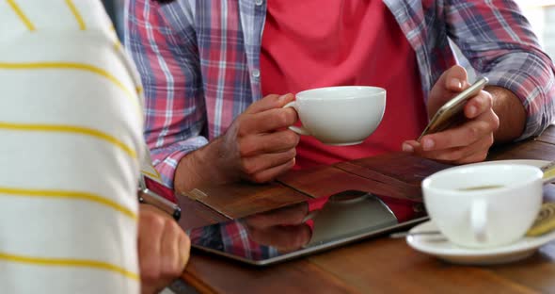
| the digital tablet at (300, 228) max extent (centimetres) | 22.7 |
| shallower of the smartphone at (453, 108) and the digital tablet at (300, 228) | digital tablet |
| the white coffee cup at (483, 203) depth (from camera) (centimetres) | 91.8 |
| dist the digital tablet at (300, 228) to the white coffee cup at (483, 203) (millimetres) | 210 |
